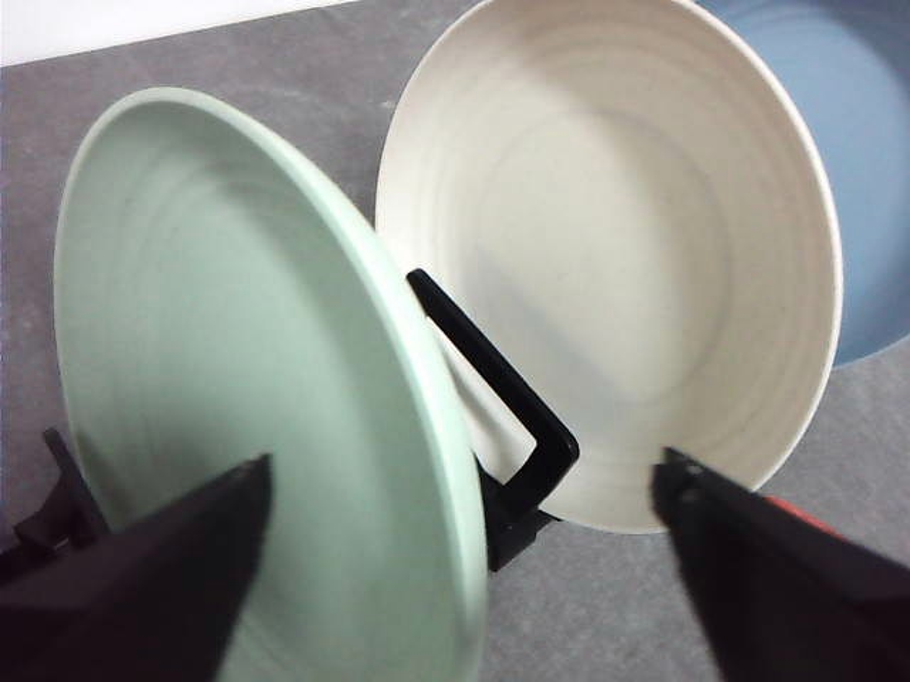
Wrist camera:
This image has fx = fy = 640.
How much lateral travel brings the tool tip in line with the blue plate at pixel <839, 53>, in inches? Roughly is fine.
7 in right
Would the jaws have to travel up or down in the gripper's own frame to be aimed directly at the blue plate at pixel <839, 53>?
up
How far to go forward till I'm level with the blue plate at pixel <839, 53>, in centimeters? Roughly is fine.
23 cm
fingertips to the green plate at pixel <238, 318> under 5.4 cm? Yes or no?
no
